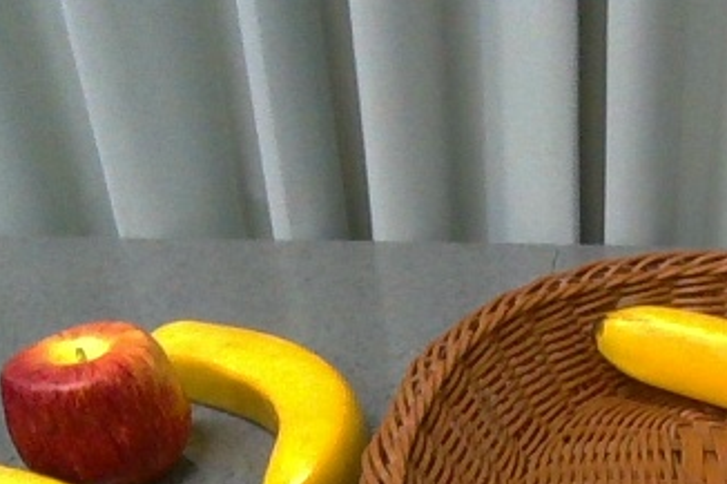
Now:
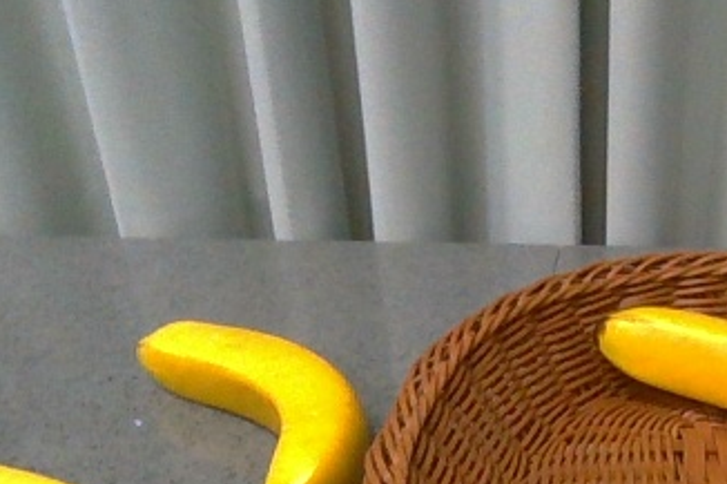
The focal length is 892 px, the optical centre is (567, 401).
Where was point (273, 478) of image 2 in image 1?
[271, 477]
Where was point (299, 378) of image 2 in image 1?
[298, 377]
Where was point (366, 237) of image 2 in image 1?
[365, 237]
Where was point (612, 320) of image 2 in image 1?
[609, 319]
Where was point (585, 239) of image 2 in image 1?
[584, 238]
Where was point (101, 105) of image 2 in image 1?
[100, 106]
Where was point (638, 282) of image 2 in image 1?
[636, 281]
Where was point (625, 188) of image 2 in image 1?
[624, 187]
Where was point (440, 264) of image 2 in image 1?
[439, 263]
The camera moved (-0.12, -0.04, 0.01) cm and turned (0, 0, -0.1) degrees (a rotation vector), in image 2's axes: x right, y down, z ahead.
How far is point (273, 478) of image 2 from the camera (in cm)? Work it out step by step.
Same point in image 1: (271, 477)
Lens distortion: small
Without the rotation = (271, 477) rotated by (0, 0, 0.1) degrees = (271, 476)
Shift in x = 271 - 273 = -2 px, too small to triangulate
Depth by eye ≈ 35.6 cm
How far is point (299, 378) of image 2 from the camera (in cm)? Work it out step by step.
Same point in image 1: (298, 377)
Lens distortion: small
Without the rotation = (298, 377) rotated by (0, 0, 0.1) degrees = (298, 377)
Shift in x = 298 - 299 = -1 px, too small to triangulate
Depth by eye ≈ 40.4 cm
